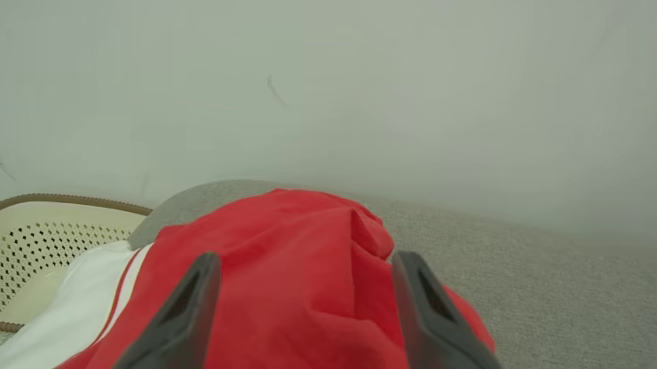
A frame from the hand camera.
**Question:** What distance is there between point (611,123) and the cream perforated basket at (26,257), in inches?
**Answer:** 28

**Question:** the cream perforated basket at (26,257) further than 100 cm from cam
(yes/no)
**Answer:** no

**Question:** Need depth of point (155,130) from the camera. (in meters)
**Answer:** 0.50

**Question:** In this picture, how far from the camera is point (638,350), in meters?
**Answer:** 0.25

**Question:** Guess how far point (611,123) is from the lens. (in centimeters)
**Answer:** 41

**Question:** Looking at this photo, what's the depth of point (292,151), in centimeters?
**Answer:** 48

